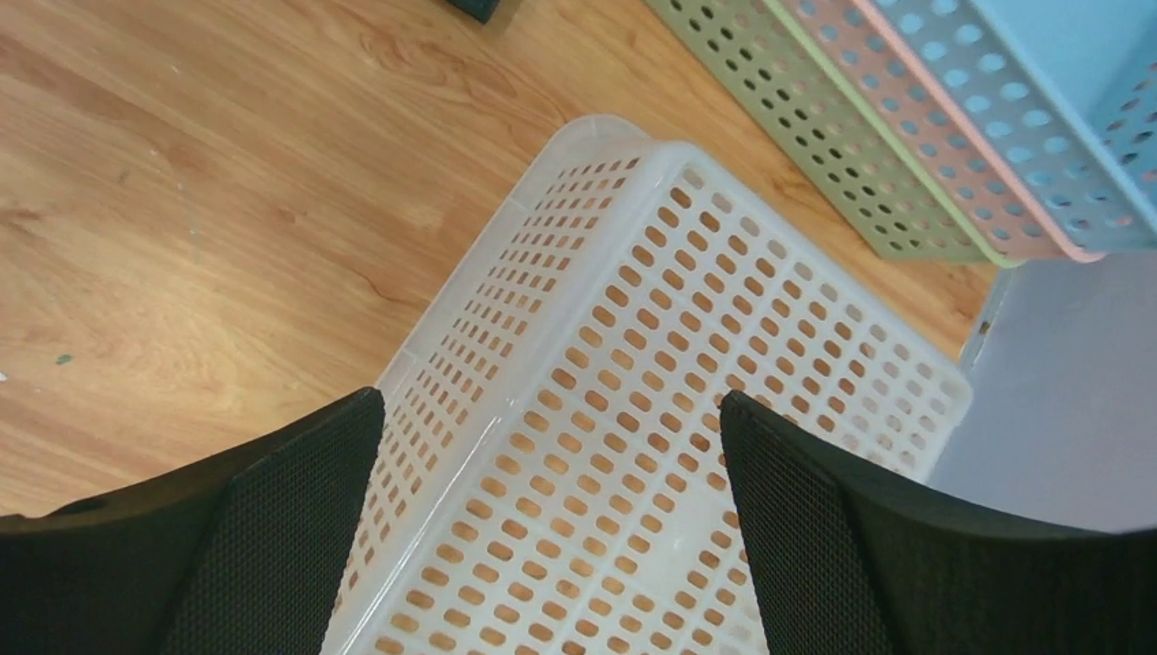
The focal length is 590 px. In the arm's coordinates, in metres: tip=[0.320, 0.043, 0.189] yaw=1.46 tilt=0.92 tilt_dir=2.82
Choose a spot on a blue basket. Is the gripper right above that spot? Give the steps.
Blue basket: at (1038, 109)
Where the gripper would land: (475, 368)
Gap right in the picture ~ 0.198 m
Gap up in the picture ~ 0.104 m
Picture right, in the arm's axes = (cos(yaw), sin(yaw)) = (cos(1.46), sin(1.46)) = (0.111, 0.994)
Picture up, in the arm's axes = (-sin(yaw), cos(yaw)) = (-0.994, 0.111)
Move = gap right * picture right + gap up * picture up = 0.198 * (0.111, 0.994) + 0.104 * (-0.994, 0.111) = (-0.081, 0.208) m
Target = tip + move = (0.320, 0.043) + (-0.081, 0.208) = (0.239, 0.251) m
Distance to move = sqrt((-0.081)**2 + 0.208**2) = 0.223 m
Lined up (within 0.02 m)? 0.223 >= 0.02, so no
